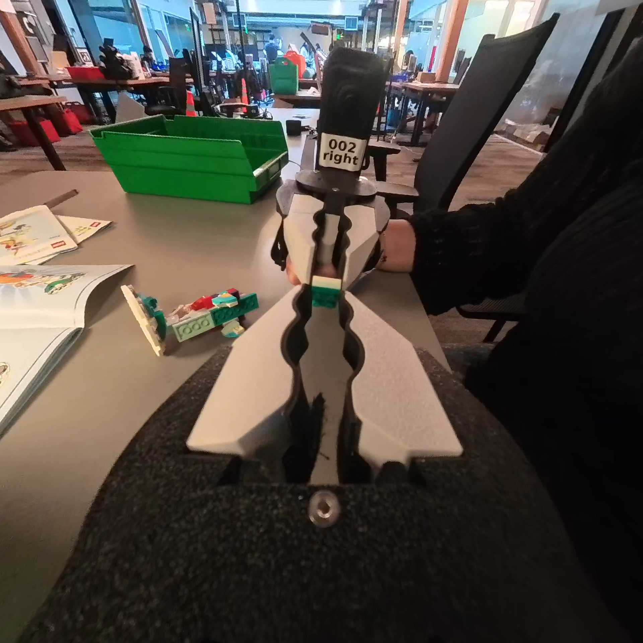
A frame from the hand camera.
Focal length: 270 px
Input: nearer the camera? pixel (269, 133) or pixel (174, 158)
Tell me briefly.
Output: Going with pixel (174, 158).
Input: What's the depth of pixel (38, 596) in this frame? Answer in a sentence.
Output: Pixel (38, 596) sits about 13.1 cm away.
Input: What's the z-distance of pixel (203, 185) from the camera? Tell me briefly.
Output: Estimated at 48.7 cm.
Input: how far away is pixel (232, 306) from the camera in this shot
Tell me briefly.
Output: Close to 25.5 cm.
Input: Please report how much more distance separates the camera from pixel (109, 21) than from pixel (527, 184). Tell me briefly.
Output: Roughly 424.7 cm farther from the camera.
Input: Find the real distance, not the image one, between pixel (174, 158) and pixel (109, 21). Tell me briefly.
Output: 710.7 cm
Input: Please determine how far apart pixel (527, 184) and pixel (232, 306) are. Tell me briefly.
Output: About 34.0 cm.
